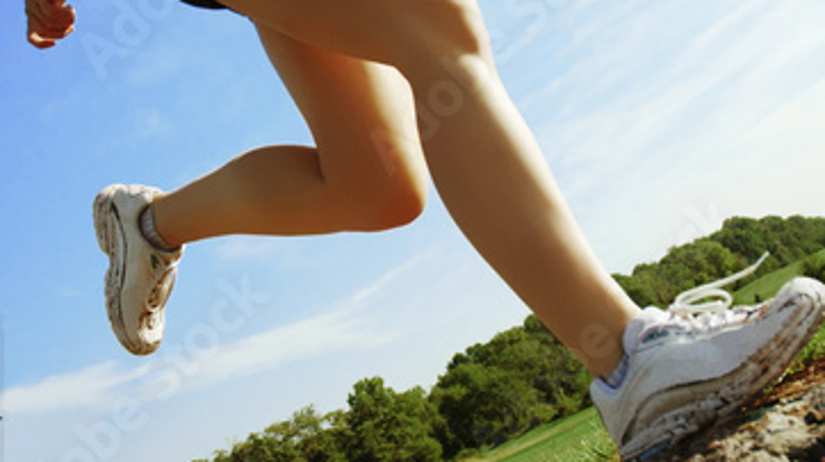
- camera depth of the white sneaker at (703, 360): 117 cm
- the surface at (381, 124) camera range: 155 cm
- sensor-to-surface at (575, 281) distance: 117 cm
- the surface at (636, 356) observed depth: 117 cm
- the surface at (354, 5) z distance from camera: 123 cm
